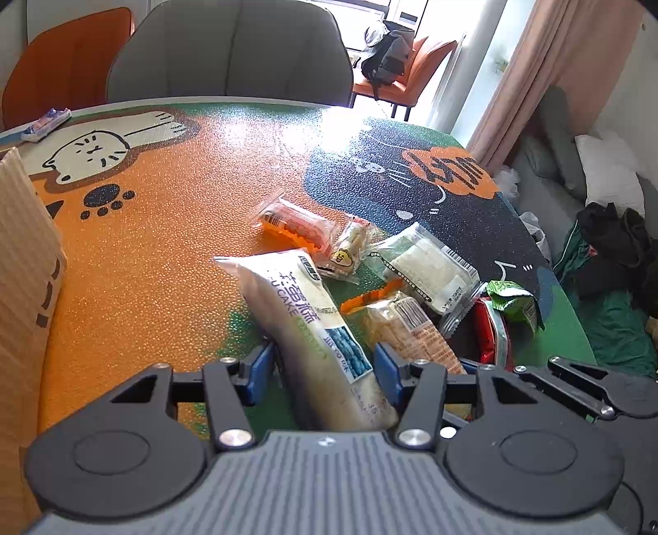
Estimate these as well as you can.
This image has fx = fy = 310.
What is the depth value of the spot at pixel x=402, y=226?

approx. 0.265 m

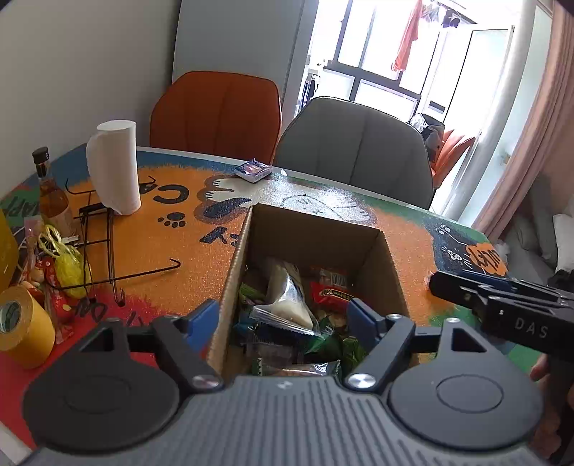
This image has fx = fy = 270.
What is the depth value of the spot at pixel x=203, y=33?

approx. 0.755 m

